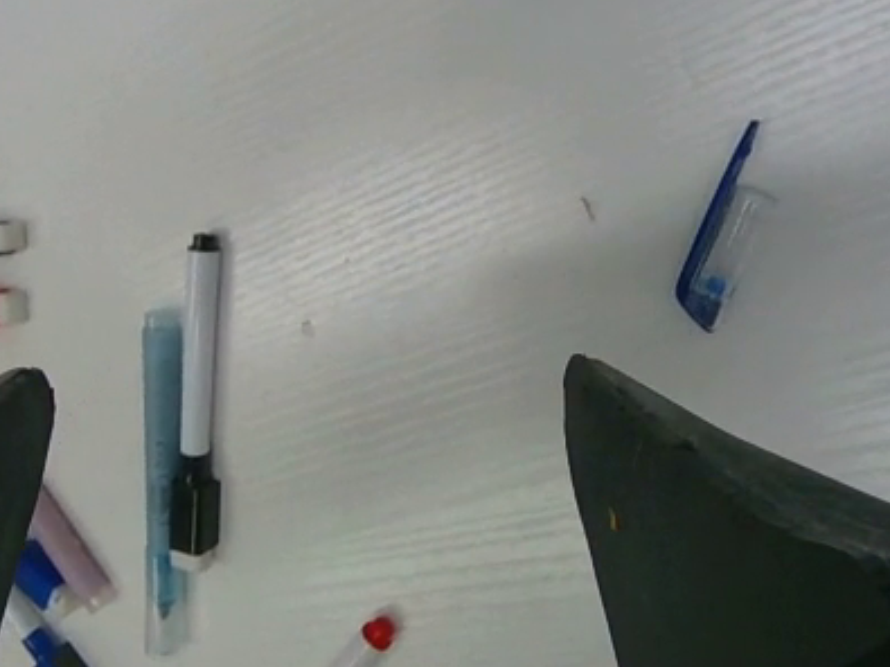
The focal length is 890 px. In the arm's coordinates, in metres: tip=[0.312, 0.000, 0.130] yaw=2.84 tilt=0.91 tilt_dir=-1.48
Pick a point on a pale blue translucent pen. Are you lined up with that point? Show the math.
Pale blue translucent pen: at (167, 623)
Going straight down, the gripper lands at: (491, 313)
Error right in the image: about -0.113 m
Error up in the image: about -0.111 m
Image right, in the arm's axes = (cos(yaw), sin(yaw)) = (cos(2.84), sin(2.84)) = (-0.955, 0.297)
Image up, in the arm's axes = (-sin(yaw), cos(yaw)) = (-0.297, -0.955)
Move = error right * image right + error up * image up = -0.113 * (-0.955, 0.297) + (-0.111) * (-0.297, -0.955) = (0.141, 0.072) m
New position = tip + move = (0.312, 0.000) + (0.141, 0.072) = (0.453, 0.072) m
Length of the move = sqrt(0.141^2 + 0.072^2) = 0.158 m
Lined up (within 0.02 m)? 0.158 >= 0.02, so no
